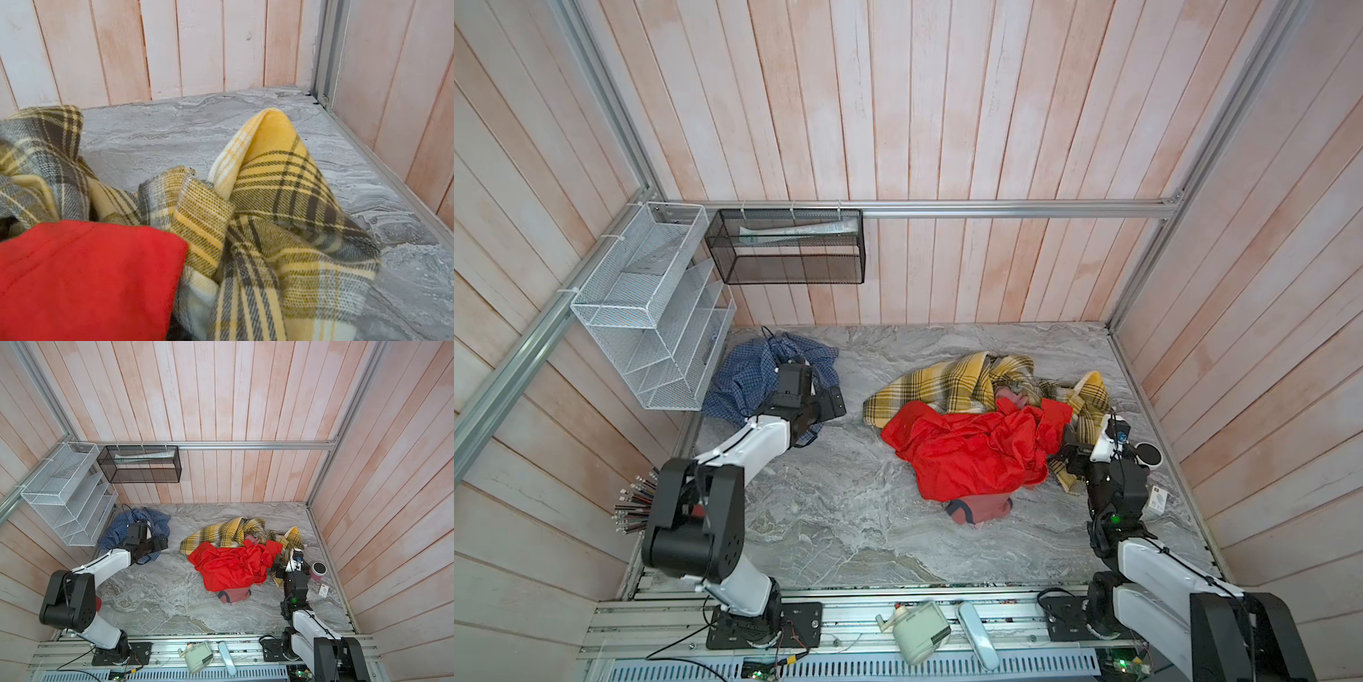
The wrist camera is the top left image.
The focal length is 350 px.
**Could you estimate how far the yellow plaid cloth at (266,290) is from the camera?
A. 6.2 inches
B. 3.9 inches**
A. 6.2 inches

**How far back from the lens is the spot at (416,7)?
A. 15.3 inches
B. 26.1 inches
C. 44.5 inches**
A. 15.3 inches

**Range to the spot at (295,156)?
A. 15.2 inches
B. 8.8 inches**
B. 8.8 inches

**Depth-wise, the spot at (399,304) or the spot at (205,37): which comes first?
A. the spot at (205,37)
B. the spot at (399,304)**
B. the spot at (399,304)

